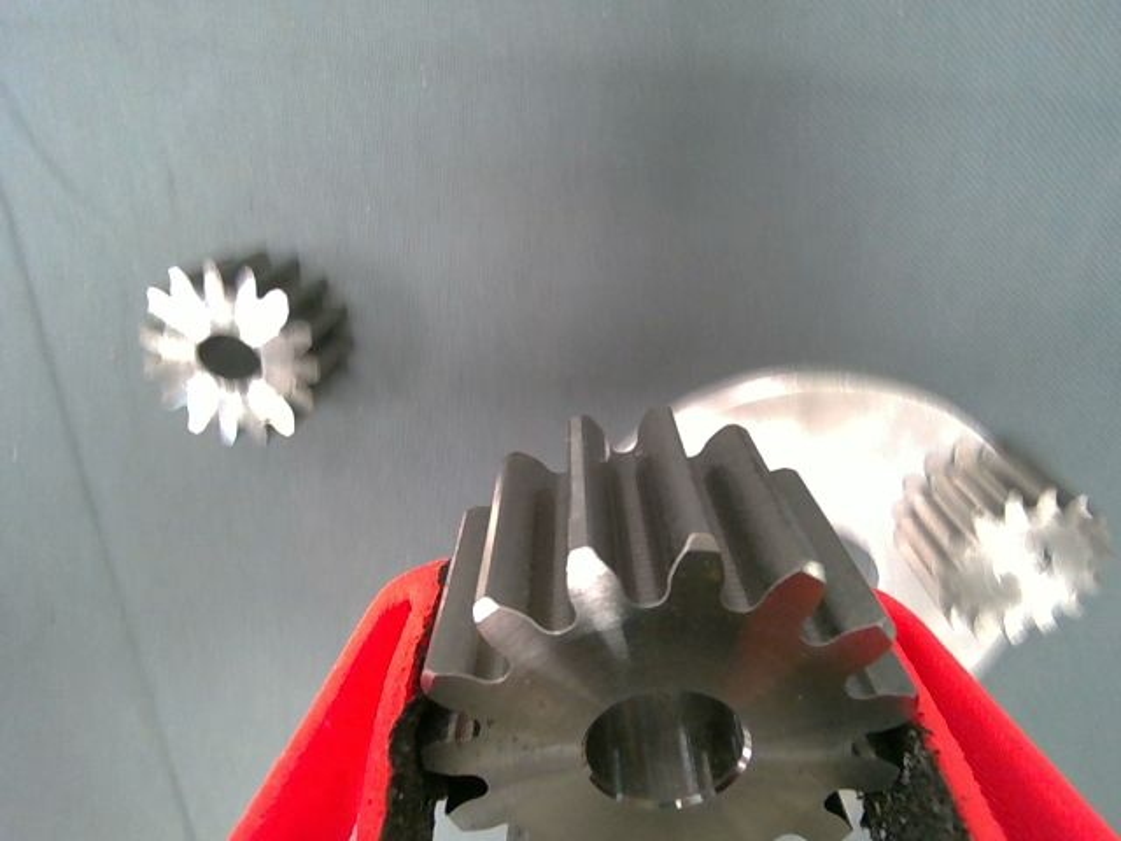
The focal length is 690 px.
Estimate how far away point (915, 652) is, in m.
0.075
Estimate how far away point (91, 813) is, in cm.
27.4
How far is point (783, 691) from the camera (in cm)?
6.6
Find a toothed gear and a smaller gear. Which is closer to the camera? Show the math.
Toothed gear: at (659, 664), depth ≈ 6.5 cm
Smaller gear: at (242, 349), depth ≈ 16.2 cm
Comparison: 6.5 < 16.2
Closer to the camera: toothed gear
